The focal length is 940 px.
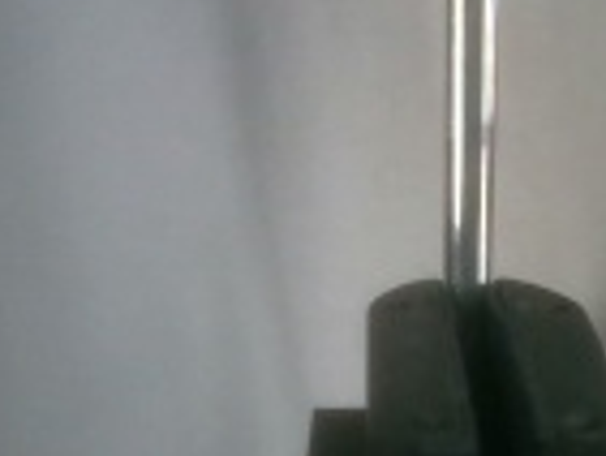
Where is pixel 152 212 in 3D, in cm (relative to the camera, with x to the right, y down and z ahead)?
(-2.7, -0.2, 17.3)

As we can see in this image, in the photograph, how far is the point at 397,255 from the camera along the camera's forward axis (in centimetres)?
17.4

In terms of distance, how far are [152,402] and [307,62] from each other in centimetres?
6.8

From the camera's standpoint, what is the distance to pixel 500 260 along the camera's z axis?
17.5cm

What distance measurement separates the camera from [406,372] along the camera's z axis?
3.29 inches

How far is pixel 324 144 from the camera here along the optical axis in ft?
0.576

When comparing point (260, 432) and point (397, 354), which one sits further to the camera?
point (260, 432)

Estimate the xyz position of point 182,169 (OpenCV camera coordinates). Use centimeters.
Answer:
(-2.1, -1.0, 17.4)

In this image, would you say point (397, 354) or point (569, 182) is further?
point (569, 182)

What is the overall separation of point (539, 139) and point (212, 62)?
2.48 inches

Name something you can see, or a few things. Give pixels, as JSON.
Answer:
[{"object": "long shiny metal chopstick", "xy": [466, 36]}]

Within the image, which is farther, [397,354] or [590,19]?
[590,19]

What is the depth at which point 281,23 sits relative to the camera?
17.7 centimetres

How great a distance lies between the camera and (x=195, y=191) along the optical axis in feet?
0.571

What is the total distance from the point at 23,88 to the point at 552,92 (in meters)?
0.098

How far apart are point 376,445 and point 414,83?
113 millimetres

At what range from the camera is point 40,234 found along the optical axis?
0.172 metres

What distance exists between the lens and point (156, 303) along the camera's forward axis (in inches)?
6.77
